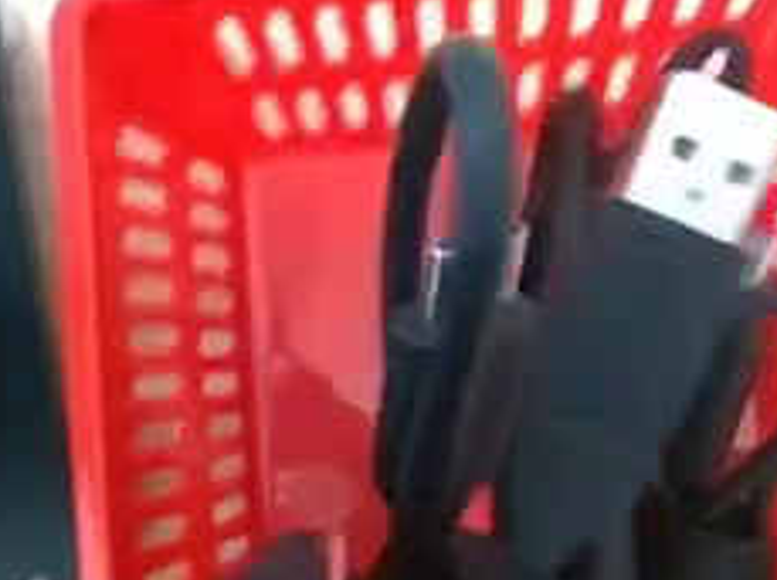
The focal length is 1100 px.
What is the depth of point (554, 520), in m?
0.14
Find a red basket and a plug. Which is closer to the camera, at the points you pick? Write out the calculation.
Red basket: at (235, 59), depth ~ 16.0 cm
Plug: at (721, 133), depth ~ 13.9 cm
Comparison: 13.9 < 16.0
Closer: plug
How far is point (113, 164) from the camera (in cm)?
15.4
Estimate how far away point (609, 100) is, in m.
0.16
